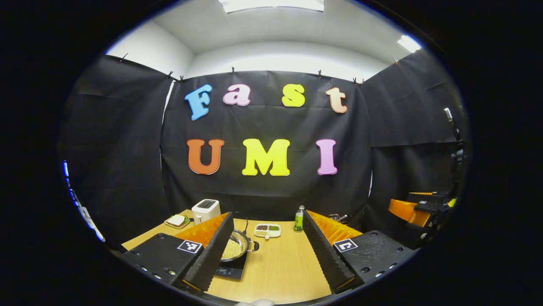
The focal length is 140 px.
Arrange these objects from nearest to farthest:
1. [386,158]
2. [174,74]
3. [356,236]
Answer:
1. [356,236]
2. [386,158]
3. [174,74]

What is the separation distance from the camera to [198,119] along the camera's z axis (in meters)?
0.94

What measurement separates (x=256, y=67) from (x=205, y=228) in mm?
1457

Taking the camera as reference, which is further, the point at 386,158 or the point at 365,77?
the point at 365,77

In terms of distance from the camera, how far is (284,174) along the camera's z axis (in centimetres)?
96.2

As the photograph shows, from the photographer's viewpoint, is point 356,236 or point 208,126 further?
point 208,126

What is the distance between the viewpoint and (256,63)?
3.584 feet

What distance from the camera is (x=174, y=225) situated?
1.745ft

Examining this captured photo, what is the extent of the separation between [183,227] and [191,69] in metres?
1.86

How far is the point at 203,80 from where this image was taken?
0.95m

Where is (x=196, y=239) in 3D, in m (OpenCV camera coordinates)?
(-0.057, 0.073, 0.073)

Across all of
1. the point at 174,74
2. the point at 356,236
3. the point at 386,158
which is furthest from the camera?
the point at 174,74

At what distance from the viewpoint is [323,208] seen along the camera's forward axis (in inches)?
36.64

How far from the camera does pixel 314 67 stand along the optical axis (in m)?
0.99

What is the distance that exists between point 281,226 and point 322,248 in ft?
2.62

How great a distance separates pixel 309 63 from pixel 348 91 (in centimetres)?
47.8

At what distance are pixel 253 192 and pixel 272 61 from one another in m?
1.41

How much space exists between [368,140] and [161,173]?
1.79m

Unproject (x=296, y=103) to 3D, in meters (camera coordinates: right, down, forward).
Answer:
(0.196, -0.455, 0.973)

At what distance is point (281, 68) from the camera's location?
1.06 meters

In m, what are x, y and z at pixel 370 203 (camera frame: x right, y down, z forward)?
(0.806, 0.445, 0.808)

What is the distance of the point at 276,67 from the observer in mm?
1071
